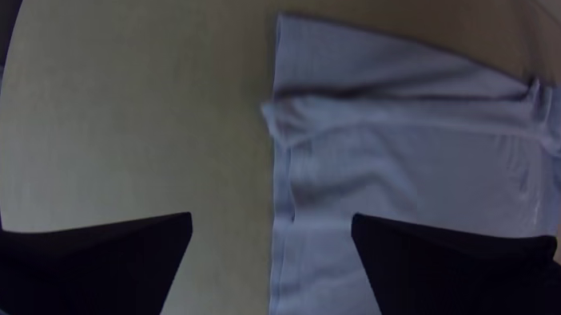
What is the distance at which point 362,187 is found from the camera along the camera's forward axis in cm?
25.7

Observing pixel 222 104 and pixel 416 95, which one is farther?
pixel 416 95

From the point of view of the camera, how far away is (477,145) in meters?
0.296

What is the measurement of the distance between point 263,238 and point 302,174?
0.067m

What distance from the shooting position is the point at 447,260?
5.3cm

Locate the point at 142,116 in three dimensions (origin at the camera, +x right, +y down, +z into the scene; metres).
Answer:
(-0.119, -0.035, 0.218)

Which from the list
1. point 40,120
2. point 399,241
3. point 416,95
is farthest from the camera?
point 416,95

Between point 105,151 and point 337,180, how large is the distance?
214mm

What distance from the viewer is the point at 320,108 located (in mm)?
245

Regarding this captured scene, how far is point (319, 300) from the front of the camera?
0.819 ft

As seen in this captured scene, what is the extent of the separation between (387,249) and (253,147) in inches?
6.70

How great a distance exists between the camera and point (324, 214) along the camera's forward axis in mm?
250

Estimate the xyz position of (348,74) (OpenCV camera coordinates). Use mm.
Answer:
(66, -80, 253)

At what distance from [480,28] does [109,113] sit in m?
0.505

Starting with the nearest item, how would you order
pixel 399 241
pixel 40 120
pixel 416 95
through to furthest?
pixel 399 241, pixel 40 120, pixel 416 95

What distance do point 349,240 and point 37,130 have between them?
0.332 meters

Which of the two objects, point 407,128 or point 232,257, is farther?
point 407,128

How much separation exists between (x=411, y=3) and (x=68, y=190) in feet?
1.428

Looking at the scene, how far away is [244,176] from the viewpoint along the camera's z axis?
9.27 inches

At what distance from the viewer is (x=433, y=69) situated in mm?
277

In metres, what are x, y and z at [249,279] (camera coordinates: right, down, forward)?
(-0.028, 0.113, 0.236)

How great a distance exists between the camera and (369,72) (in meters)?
0.257
